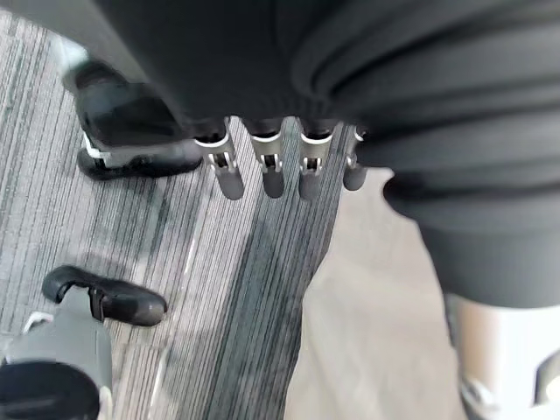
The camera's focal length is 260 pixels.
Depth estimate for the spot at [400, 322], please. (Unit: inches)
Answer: 8.8 inches
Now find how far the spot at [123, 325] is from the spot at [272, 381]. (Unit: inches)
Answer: 12.4 inches
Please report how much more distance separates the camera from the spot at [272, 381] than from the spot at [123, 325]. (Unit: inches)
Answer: 2.9 inches
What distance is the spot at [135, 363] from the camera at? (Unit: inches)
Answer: 19.4 inches
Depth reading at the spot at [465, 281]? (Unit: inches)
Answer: 2.6 inches
